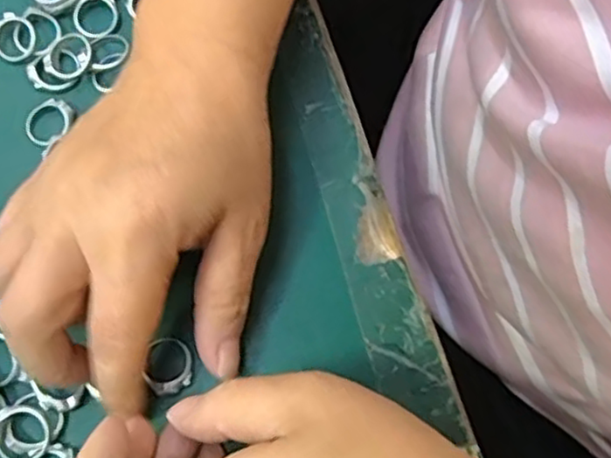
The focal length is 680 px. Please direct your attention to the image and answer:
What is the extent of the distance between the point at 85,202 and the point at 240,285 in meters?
0.062

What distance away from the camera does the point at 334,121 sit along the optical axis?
296mm

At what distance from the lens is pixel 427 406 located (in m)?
0.260

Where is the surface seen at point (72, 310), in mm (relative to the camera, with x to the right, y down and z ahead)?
(-77, 27, 224)

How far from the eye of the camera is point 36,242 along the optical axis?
223 mm

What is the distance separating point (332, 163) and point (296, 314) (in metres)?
0.066

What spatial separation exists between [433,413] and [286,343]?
62 mm

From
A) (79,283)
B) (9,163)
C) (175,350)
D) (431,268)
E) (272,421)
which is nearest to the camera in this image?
(272,421)

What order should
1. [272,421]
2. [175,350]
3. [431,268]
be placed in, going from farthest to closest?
1. [431,268]
2. [175,350]
3. [272,421]

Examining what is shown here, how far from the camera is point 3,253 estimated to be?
0.233 meters

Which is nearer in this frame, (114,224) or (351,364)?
(114,224)

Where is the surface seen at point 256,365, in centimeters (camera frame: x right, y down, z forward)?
(-1.9, 5.3, 26.2)

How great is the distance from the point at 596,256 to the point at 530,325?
0.069m

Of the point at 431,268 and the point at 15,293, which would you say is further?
the point at 431,268

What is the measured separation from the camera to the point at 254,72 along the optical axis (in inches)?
9.60

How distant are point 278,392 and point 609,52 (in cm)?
14.8

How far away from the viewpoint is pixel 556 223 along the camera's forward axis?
8.91 inches

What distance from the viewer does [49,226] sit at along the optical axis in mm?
224

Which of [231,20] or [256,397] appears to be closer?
[256,397]

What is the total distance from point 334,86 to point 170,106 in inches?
3.65

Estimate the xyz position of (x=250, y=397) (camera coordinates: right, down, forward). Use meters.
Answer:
(-0.017, 0.052, 0.209)

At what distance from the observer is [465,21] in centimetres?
33.1

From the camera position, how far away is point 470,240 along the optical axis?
301 mm
